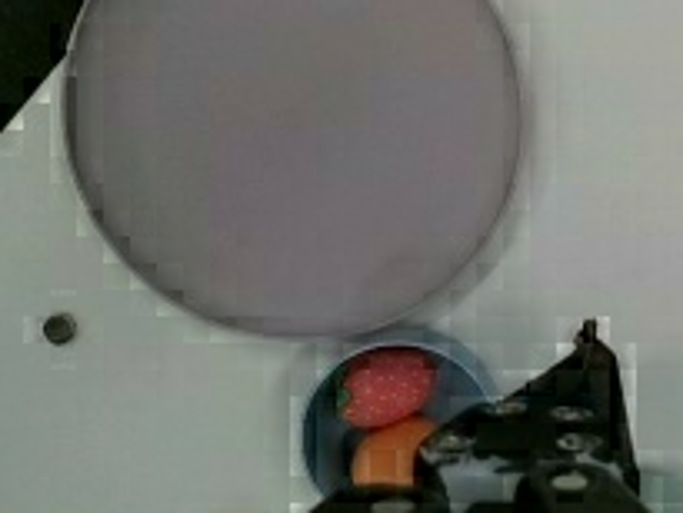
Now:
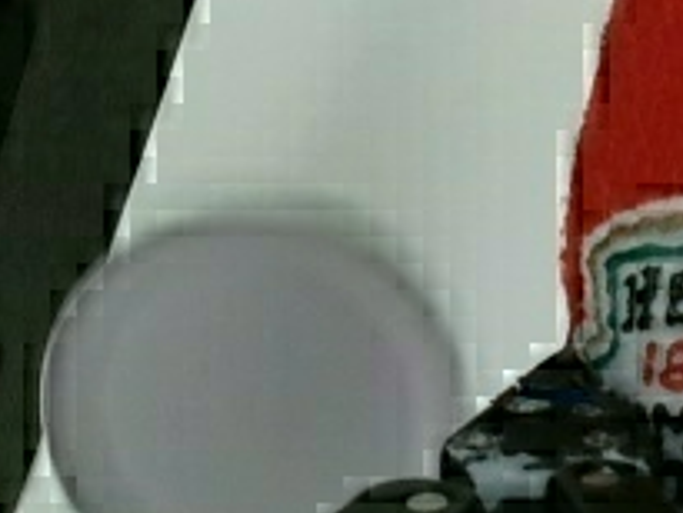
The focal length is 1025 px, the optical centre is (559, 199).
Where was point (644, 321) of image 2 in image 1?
moved
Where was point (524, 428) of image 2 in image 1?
on the gripper
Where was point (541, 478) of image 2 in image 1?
on the gripper
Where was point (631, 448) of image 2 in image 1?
on the gripper
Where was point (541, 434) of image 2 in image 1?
on the gripper
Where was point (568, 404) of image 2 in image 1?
on the gripper
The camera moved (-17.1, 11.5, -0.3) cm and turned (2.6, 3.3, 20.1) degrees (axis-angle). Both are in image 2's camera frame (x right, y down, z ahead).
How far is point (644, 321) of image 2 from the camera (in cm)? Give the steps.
Match in image 1: it moved, so can't triangulate
Depth by eye: about 13.5 cm
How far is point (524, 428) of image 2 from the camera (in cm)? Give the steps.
Match in image 1: it moves with the camera, so can't triangulate
Depth by eye: about 12.7 cm
